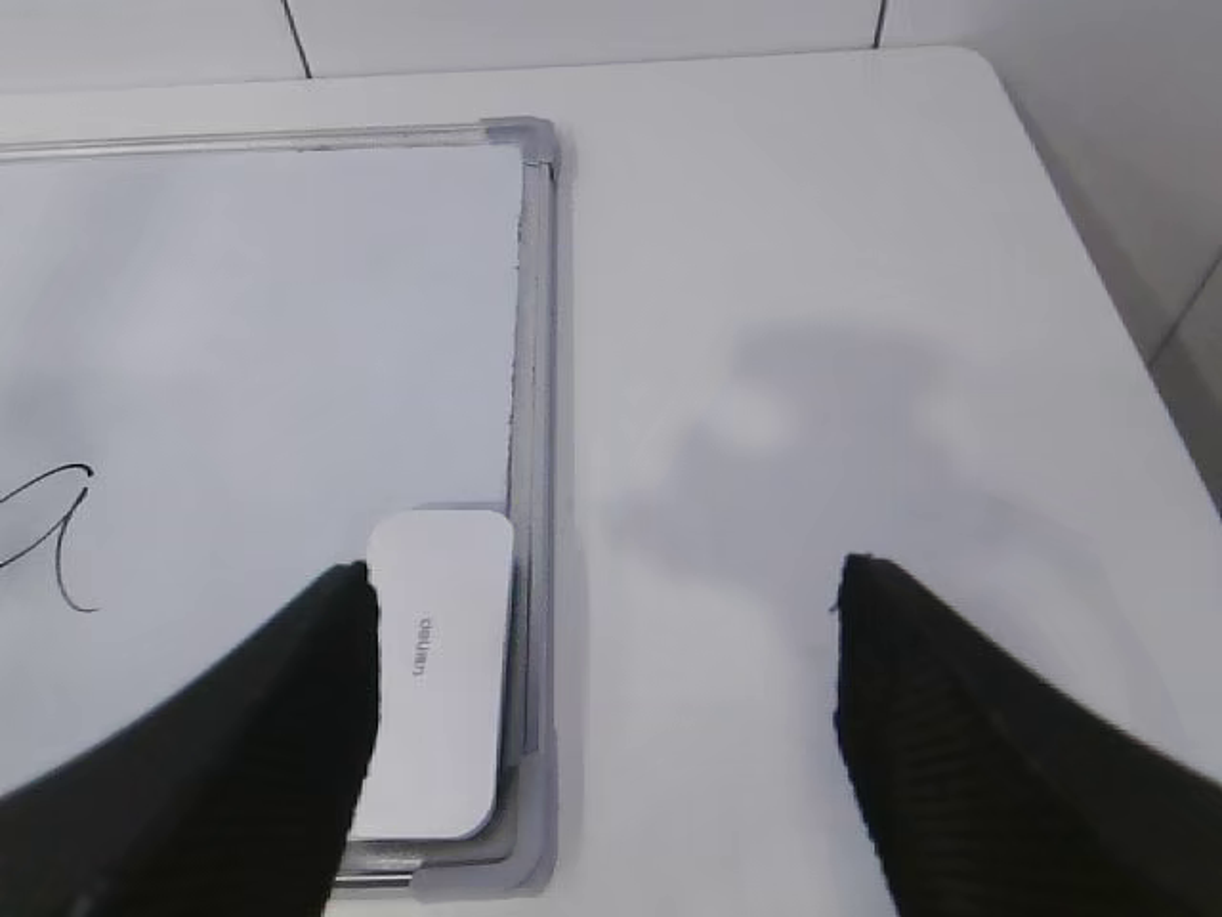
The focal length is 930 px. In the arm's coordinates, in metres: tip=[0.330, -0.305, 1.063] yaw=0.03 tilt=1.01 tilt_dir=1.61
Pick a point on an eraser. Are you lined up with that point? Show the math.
Eraser: pixel (442, 675)
Going straight down, the gripper lands at: (609, 901)
Gap right in the image ≈ -0.063 m
Gap up in the image ≈ 0.073 m
Image right, in the arm's axes = (cos(yaw), sin(yaw)) = (cos(0.03), sin(0.03)) = (1.000, 0.030)
Image up, in the arm's axes = (-sin(yaw), cos(yaw)) = (-0.030, 1.000)
Move = gap right × image right + gap up × image up = -0.063 × (1.000, 0.030) + 0.073 × (-0.030, 1.000) = (-0.065, 0.071) m
New position = tip + move = (0.330, -0.305) + (-0.065, 0.071) = (0.265, -0.234) m
Distance to move = √((-0.065)² + 0.071²) = 0.096 m
Lined up (within 0.02 m)? 0.096 ≥ 0.02, so no
